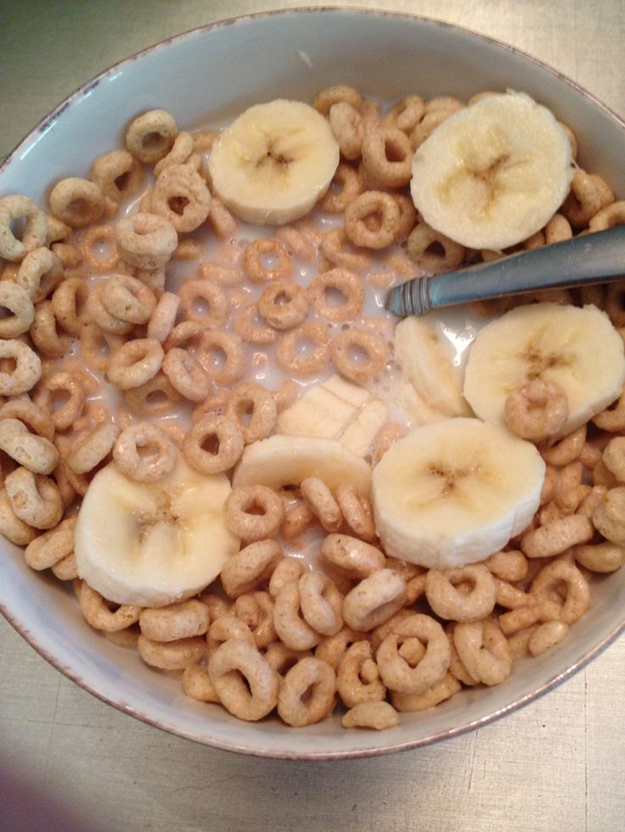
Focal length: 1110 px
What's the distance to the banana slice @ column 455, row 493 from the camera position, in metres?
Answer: Approximately 0.201 metres.
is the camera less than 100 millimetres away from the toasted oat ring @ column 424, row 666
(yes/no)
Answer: No
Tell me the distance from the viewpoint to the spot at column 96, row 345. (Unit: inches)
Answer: Estimated at 8.9 inches.
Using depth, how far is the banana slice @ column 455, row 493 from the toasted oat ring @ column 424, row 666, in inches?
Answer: Approximately 1.2 inches.
